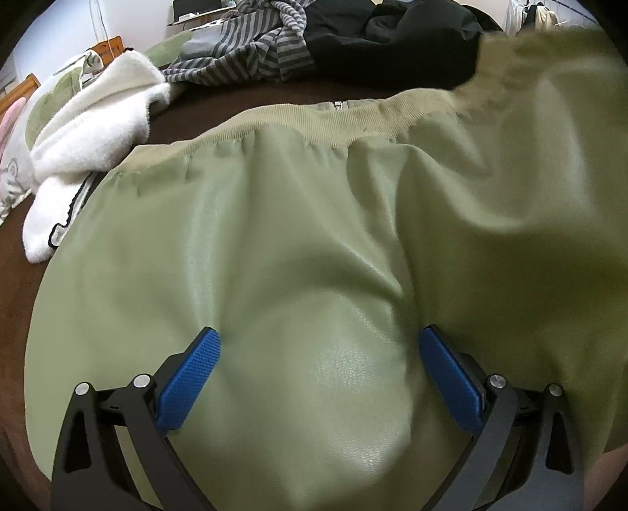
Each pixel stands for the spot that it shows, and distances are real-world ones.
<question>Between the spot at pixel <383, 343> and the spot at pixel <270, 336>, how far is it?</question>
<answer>~5.2 cm.</answer>
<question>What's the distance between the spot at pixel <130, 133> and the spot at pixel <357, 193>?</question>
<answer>~30.8 cm.</answer>
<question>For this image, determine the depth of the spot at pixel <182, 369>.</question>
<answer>~7.4 cm.</answer>
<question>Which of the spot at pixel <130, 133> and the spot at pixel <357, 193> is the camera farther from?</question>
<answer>The spot at pixel <130, 133>.</answer>
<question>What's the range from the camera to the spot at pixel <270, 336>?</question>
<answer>~10.4 cm.</answer>
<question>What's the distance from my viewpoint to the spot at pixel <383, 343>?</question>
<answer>~10.6 cm.</answer>
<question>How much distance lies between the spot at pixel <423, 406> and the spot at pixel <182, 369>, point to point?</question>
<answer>~10.2 cm.</answer>
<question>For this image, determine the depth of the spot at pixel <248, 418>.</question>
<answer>~8.6 cm.</answer>
